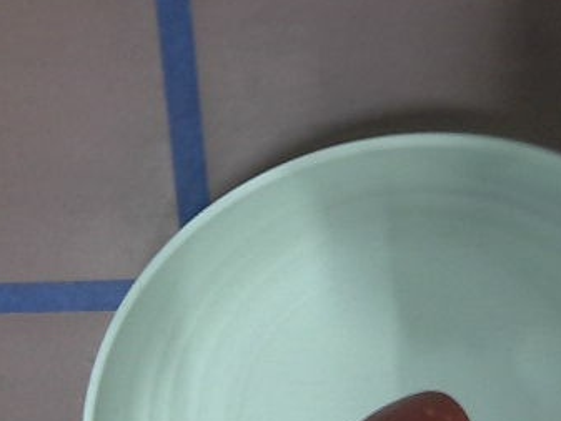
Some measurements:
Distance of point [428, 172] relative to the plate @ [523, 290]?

about 4.9 centimeters

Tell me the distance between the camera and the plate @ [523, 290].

about 22.4 centimeters

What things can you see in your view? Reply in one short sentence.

I can see a pale green round dish, part of a dark red object, and blue strips on a brownish-grey surface.

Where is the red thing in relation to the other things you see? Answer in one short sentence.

The red thing is in the pale green round dish.

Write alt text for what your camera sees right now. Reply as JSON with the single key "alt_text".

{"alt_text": "A pale green round dish with a dark red object partly in view, on a brownish-grey surface marked with blue strips."}

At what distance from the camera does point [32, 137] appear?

about 24.4 centimeters

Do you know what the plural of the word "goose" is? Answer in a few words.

The plural is "geese".

